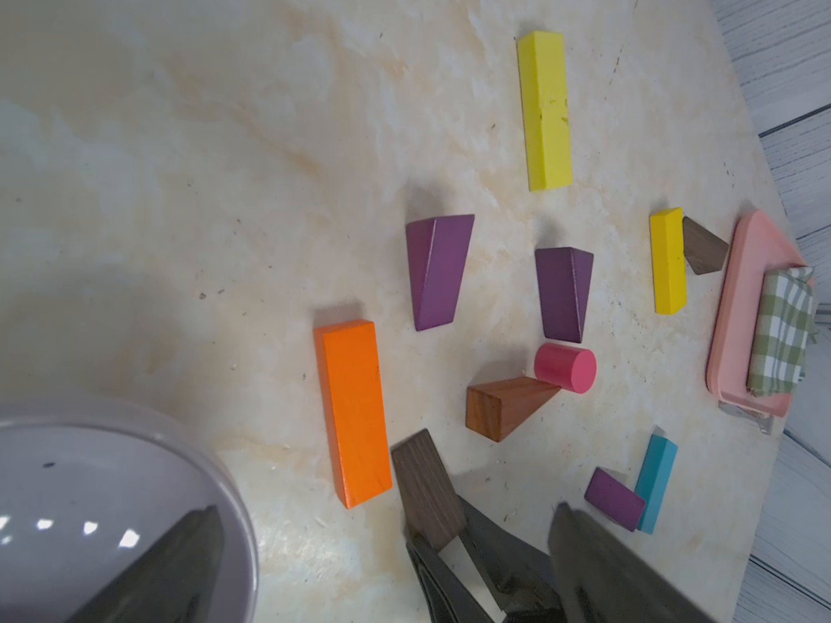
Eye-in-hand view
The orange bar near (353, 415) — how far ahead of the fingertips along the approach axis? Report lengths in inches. 3.3 in more.
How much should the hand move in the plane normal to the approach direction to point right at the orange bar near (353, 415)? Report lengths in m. You'd move 0.012 m left and 0.042 m down.
